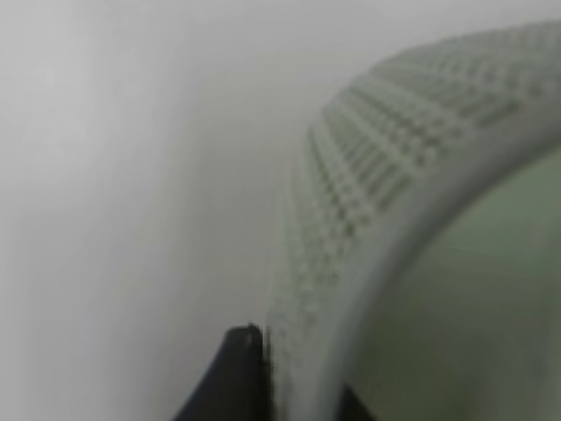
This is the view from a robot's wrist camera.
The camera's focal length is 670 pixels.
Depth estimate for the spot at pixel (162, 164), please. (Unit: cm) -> 18.3
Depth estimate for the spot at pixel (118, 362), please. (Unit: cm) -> 19.4
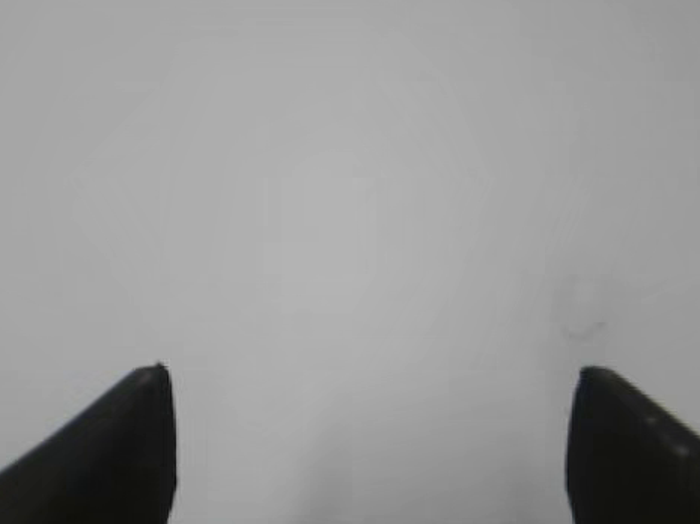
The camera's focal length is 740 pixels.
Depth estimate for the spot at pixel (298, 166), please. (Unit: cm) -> 29.7
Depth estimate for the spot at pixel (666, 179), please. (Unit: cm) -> 29.3
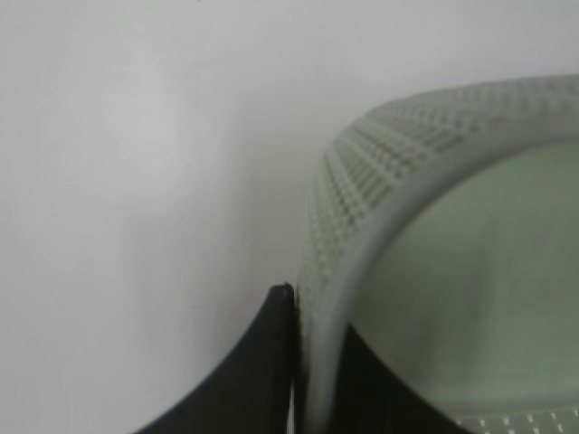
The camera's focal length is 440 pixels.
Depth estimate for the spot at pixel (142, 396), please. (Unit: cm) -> 19.9
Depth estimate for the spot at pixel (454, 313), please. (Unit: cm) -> 16.3
